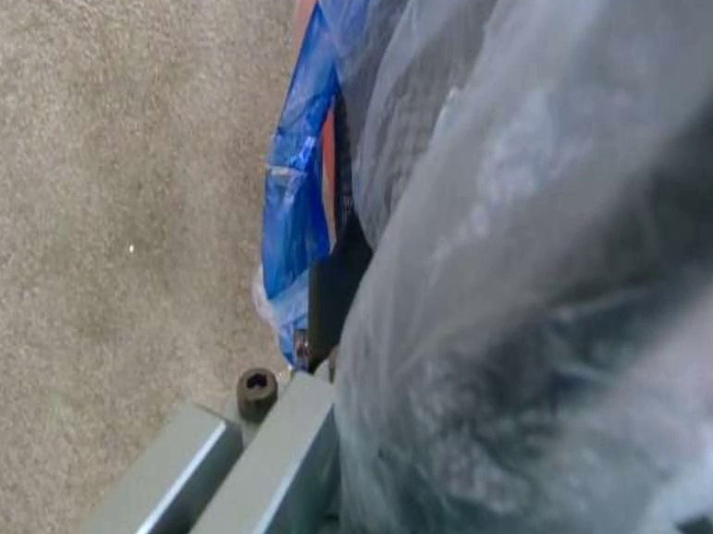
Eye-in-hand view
What distance separates pixel (239, 115) from pixel (66, 490) in cm?
Answer: Around 22.3cm
Please report the distance between the lens and pixel (126, 80). Answer in cm.
Answer: Around 28.5cm
From this vantage point, how far off is pixel (66, 490) in cm?
Answer: Around 29.0cm
what depth is pixel (313, 441) at
Answer in cm.
Answer: Around 7.3cm
